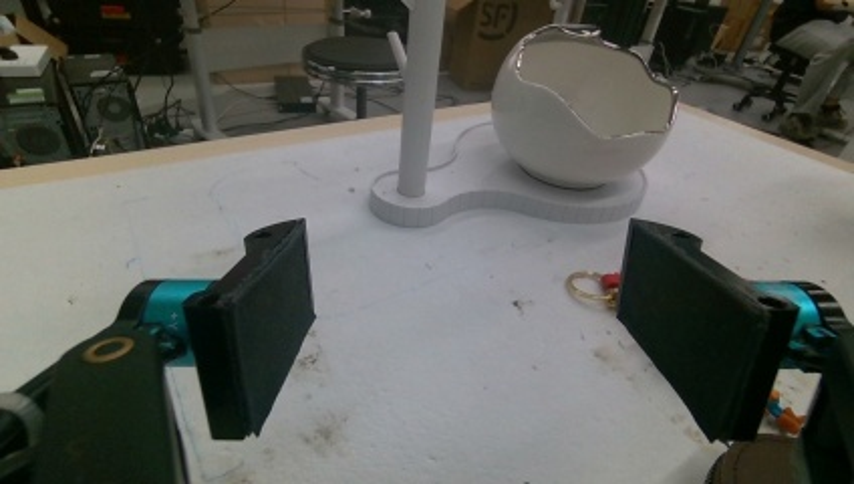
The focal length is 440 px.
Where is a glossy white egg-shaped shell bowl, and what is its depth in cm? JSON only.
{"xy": [597, 136], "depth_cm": 28.6}
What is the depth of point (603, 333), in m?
0.24
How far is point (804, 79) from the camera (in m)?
2.48
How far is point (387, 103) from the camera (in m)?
2.17
